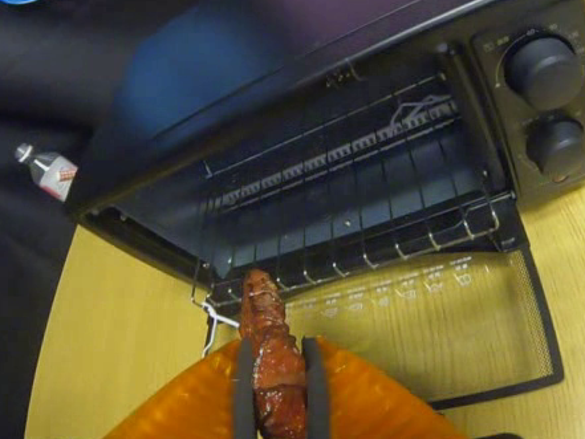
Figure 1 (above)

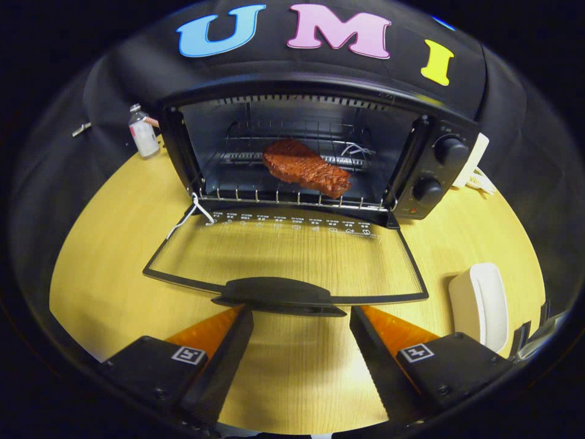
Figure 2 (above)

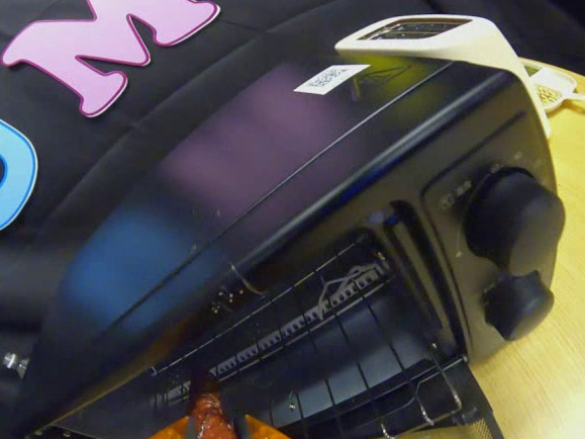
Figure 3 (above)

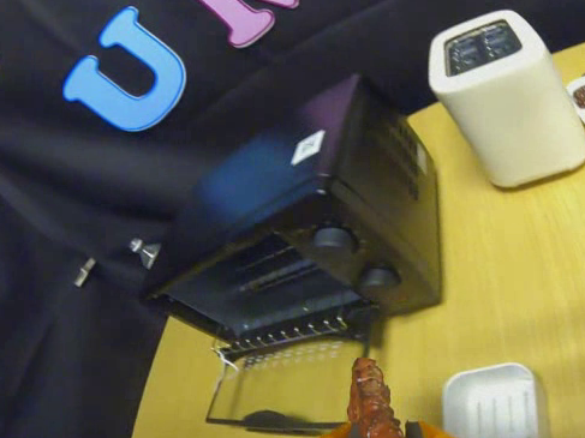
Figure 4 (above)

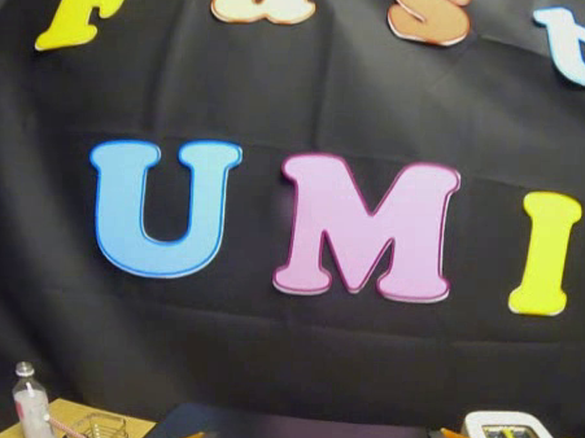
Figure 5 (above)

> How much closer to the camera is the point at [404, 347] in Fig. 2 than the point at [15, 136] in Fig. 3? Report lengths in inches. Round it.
15 inches
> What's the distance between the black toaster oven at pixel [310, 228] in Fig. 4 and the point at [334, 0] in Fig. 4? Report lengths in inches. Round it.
23 inches
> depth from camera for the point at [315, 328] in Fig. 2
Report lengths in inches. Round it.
6 inches
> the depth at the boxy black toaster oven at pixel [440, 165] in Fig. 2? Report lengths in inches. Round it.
6 inches
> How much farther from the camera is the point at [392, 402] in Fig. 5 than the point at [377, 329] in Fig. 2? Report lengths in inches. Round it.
26 inches
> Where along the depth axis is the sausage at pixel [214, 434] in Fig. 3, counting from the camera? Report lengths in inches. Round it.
4 inches
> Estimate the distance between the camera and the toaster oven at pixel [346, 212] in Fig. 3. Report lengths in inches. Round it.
3 inches
